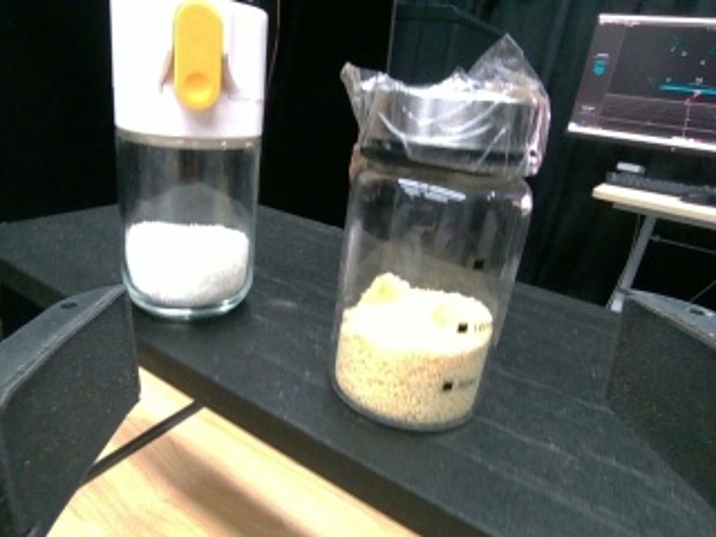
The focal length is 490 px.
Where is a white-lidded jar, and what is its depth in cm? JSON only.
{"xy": [189, 43], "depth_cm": 15.9}
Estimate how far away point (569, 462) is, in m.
0.16
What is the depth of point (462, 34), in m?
1.39
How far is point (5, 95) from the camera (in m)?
1.01
